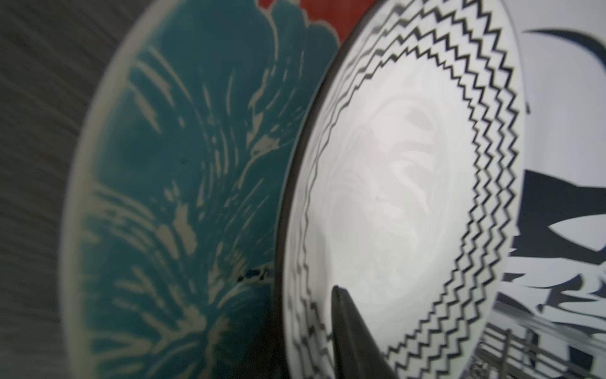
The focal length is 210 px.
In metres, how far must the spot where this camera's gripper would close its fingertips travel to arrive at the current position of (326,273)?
0.014

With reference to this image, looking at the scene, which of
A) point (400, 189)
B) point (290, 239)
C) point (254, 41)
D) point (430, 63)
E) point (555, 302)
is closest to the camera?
point (290, 239)

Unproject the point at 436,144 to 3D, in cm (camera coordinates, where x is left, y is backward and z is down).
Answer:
(-8.1, -13.5, -2.3)

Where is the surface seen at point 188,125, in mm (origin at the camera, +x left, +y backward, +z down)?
(42, -73, -19)

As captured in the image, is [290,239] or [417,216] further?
[417,216]

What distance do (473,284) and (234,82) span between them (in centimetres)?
18.5

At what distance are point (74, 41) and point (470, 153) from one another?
19.3cm

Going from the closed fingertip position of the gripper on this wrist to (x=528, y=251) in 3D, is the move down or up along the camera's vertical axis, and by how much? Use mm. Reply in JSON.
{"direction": "down", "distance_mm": 85}

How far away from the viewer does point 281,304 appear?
64 mm

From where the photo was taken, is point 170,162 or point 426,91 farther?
point 426,91

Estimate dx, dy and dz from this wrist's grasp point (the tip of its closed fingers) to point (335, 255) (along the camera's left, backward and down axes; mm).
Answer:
(-13, -11, -16)

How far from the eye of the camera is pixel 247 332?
0.097 metres

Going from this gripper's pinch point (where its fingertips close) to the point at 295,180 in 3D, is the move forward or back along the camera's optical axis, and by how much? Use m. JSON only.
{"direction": "back", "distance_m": 0.038}

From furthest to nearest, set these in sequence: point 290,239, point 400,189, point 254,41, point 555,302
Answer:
point 555,302, point 400,189, point 254,41, point 290,239

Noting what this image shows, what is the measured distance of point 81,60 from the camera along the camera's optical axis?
0.061 meters

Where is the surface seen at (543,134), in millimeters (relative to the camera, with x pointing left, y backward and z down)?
(-270, -242, -51)

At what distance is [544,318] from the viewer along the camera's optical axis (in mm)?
678

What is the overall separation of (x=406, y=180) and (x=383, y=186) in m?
0.021

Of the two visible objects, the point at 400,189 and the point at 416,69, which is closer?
the point at 416,69

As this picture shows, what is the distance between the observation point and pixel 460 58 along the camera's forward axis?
0.108 meters

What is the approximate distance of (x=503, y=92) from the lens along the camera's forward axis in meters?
0.120

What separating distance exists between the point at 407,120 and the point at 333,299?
0.096 meters

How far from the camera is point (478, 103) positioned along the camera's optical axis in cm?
12.5

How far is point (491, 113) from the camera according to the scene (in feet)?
0.418

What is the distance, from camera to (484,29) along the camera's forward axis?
0.100m

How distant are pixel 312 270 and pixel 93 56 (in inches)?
3.96

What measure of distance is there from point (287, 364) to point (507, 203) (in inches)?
6.52
